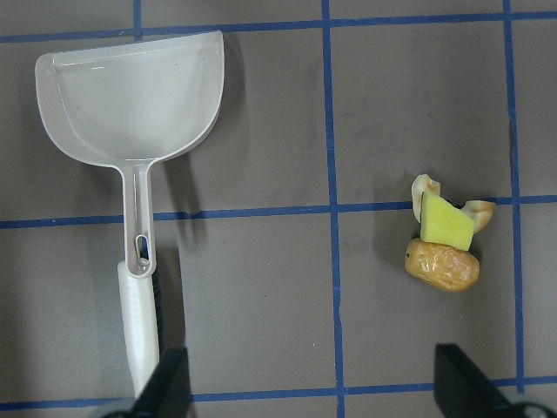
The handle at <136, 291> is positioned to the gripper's left.
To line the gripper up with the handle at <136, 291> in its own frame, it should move 0.180 m to the left and 0.067 m down.
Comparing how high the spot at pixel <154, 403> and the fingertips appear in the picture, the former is lower.
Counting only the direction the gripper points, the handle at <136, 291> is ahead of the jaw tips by 0.296 m.
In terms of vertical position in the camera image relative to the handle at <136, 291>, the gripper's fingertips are further down.
